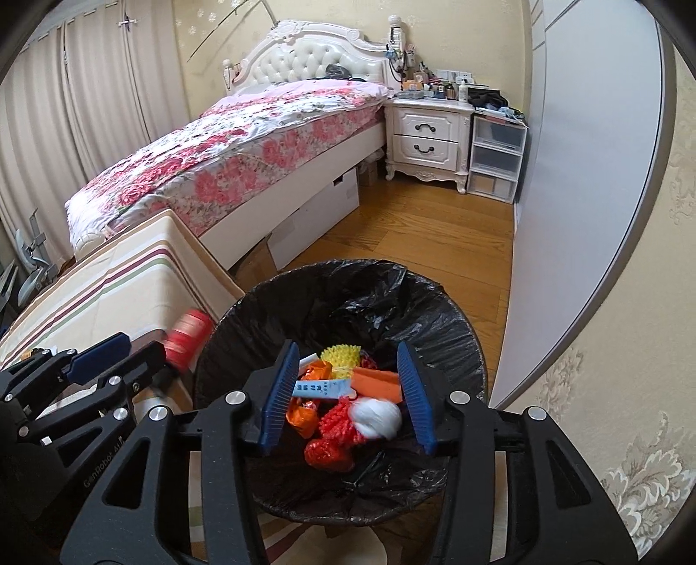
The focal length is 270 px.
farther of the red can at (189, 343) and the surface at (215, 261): The surface at (215, 261)
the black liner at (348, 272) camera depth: 0.314 meters
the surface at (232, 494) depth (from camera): 0.041 meters
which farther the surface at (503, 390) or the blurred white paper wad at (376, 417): The surface at (503, 390)
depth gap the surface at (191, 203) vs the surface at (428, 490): 0.496 meters
